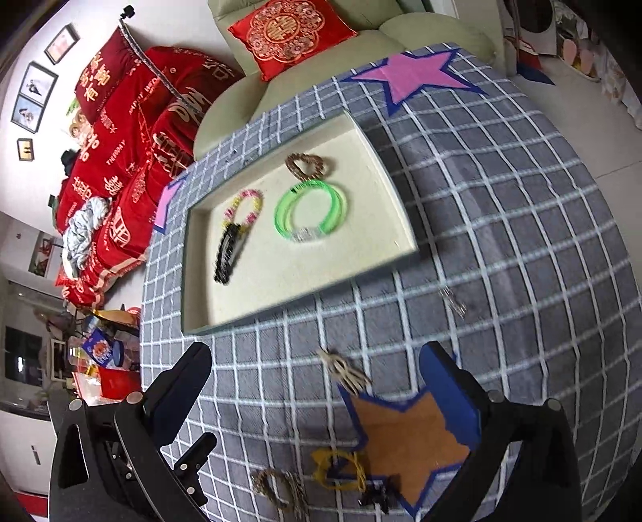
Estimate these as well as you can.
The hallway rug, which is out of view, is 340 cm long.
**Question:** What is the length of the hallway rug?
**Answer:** 340 cm

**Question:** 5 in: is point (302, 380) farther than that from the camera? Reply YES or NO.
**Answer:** YES

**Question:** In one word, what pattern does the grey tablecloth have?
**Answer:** Checked

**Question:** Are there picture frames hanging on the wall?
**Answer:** Yes, several picture frames hang on the wall at the left.

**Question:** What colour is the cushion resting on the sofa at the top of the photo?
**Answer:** The cushion is red with a pale design.

